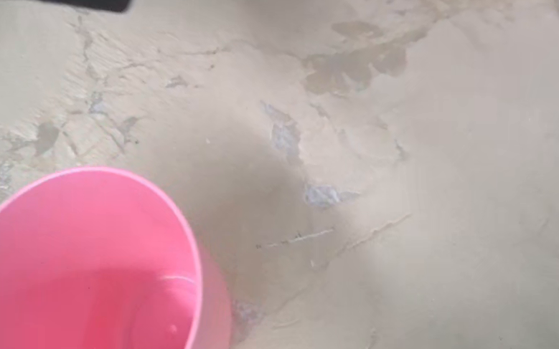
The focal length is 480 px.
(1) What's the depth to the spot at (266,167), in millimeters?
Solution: 260 mm
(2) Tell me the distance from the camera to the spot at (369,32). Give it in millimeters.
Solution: 284 mm
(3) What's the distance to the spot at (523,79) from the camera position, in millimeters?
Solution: 265 mm
